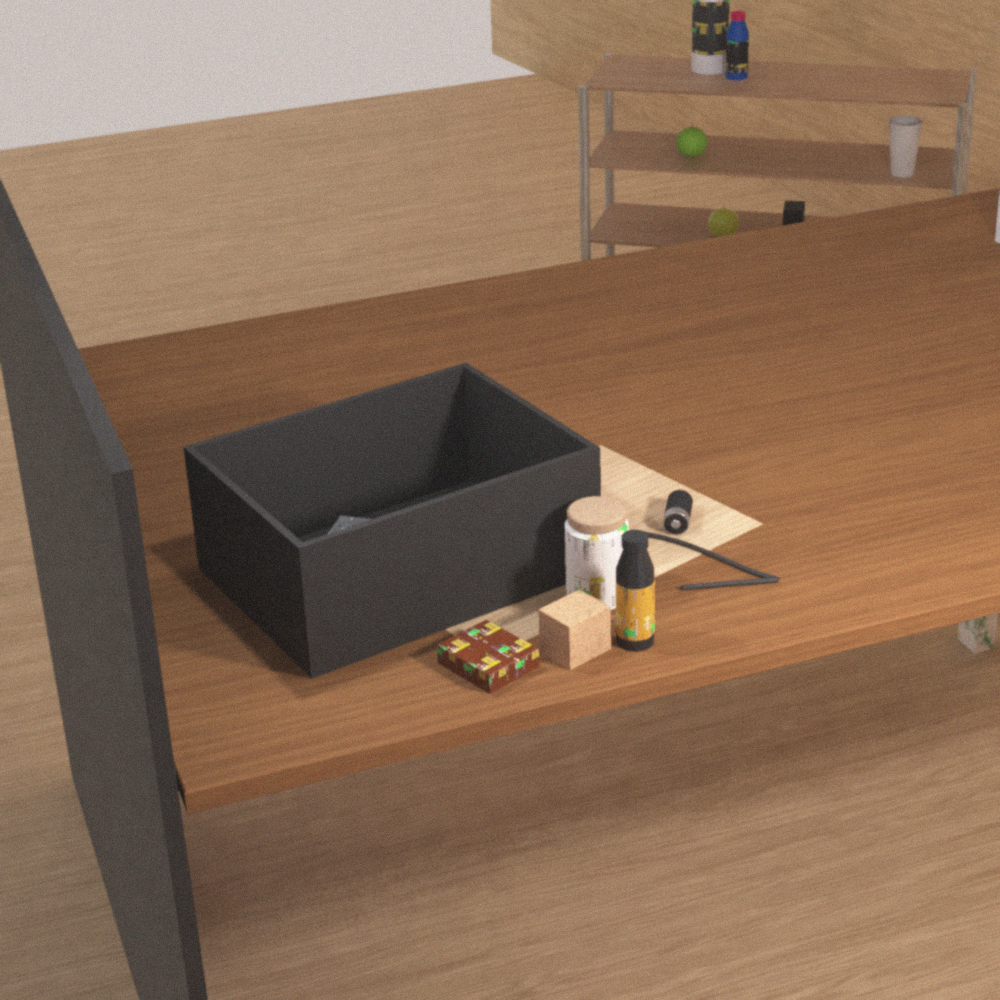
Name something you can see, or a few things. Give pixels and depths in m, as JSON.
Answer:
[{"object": "bottle", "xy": [635, 593], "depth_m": 2.174}]

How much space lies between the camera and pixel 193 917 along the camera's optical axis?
6.800 ft

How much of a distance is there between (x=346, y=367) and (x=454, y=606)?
2.474 feet

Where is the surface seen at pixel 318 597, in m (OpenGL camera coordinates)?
(-0.201, -0.108, -2.145)

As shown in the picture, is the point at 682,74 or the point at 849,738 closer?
the point at 849,738

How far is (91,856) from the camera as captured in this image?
125.42 inches

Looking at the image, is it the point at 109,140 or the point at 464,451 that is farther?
the point at 109,140

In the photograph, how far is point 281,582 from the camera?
7.147 feet

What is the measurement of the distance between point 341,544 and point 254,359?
0.89m

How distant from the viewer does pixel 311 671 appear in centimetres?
218.1

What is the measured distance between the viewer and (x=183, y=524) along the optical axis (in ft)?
8.23

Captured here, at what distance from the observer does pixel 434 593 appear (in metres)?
2.23

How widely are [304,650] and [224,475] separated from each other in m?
0.24

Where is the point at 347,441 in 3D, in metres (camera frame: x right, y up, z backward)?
(-0.192, 0.074, -2.446)

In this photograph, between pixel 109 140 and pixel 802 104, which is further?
pixel 109 140

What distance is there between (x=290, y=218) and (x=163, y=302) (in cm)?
67.8

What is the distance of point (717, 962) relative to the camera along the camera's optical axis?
2.92 meters

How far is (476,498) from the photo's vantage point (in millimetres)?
2213
